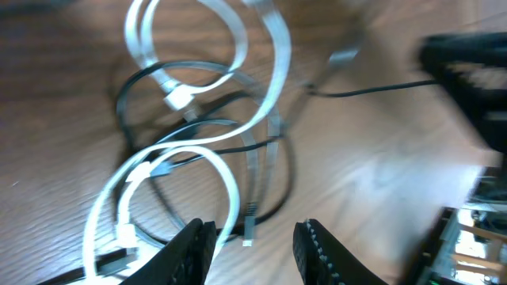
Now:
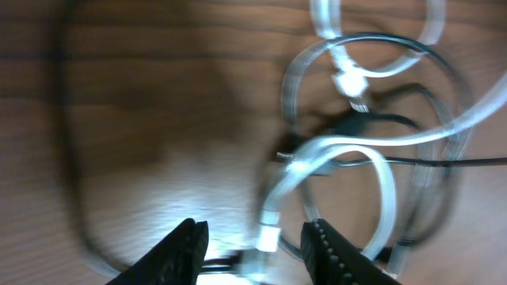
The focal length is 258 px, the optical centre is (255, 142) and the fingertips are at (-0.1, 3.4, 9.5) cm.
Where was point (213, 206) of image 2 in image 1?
[68, 221]
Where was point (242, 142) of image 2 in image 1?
[87, 161]
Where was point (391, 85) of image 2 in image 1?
[217, 96]
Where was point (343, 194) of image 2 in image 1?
[192, 187]
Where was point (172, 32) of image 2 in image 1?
out of view
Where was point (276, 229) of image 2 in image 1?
[130, 227]
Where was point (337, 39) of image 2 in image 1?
[155, 65]
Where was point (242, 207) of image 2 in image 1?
[97, 216]
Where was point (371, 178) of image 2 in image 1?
[212, 170]
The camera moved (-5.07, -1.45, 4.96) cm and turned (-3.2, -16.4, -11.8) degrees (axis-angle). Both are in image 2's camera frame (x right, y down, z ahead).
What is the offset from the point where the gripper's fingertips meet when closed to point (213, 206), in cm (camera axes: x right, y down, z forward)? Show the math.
Same point in image 1: (68, 221)
Lens distortion: small
Without the rotation = (68, 221) rotated by (3.2, 16.4, 11.8) degrees = (156, 169)
Shift in x = 156 - 213 = -57 px
Pixels from centre = 156 - 255 = -99 px
Depth = (focal length * move right - pixels from centre * move ahead) / shift = (258 * (-5.07) - (-99) * 4.96) / (-57) = (-1308.06 - (-491.04)) / (-57) = -817.02 / (-57) = 14.3 cm
Right of the camera = (x - centre x) * depth / focal length = (213 - 255) * 14.3 / 258 = -2.3 cm
Down from the camera = (y - centre y) * depth / focal length = (206 - 142) * 14.3 / 258 = 3.5 cm
Offset = (right, down, depth) - fingertips = (-2.3, 3.5, 14.3) - (-0.1, 3.4, 9.5) = (-2.2, 0.1, 4.8) cm
Between the fingers? no
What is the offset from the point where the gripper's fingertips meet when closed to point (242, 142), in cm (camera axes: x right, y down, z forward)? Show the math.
Same point in image 1: (87, 161)
Lens distortion: small
Without the rotation = (87, 161) rotated by (3.2, 16.4, 11.8) degrees = (178, 122)
Shift in x = 178 - 242 = -64 px
Pixels from centre = 178 - 255 = -77 px
Depth = (focal length * move right - pixels from centre * move ahead) / shift = (258 * (-5.07) - (-77) * 4.96) / (-64) = (-1308.06 - (-381.92)) / (-64) = -926.14 / (-64) = 14.5 cm
Right of the camera = (x - centre x) * depth / focal length = (242 - 255) * 14.5 / 258 = -0.7 cm
Down from the camera = (y - centre y) * depth / focal length = (142 - 142) * 14.5 / 258 = 0.0 cm
Offset = (right, down, depth) - fingertips = (-0.7, 0.0, 14.5) - (-0.1, 3.4, 9.5) = (-0.6, -3.4, 5.0) cm
Between the fingers? no
